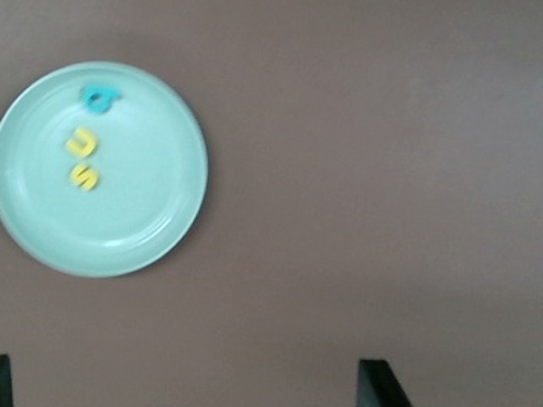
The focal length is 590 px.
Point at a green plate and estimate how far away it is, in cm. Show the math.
Pixel: (111, 230)
Edges: (98, 63), (98, 275)
Apparent span = 275 - 63 = 212 px
Actual span ≈ 20.0 cm
Depth = focal length × actual span / apparent span = 590 × 20.0 / 212 = 55.7 cm
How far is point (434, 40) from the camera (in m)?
0.581
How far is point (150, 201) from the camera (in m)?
0.568
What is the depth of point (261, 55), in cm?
57.3
